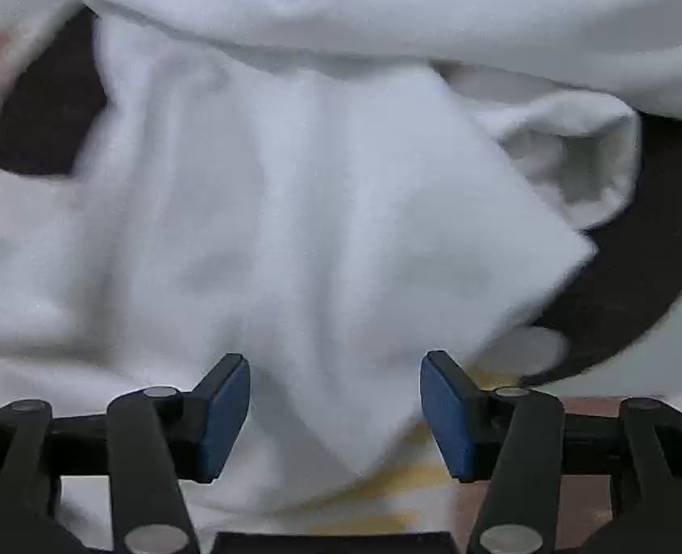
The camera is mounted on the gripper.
Point (555,267) has a depth from the camera of 14.7 centimetres.
The camera sees point (617,289) at a depth of 19.4 centimetres.
The camera sees point (578,380) at a depth of 18.6 centimetres.
distance from point (651,485) to point (524,416) is roughly 2.8 centimetres
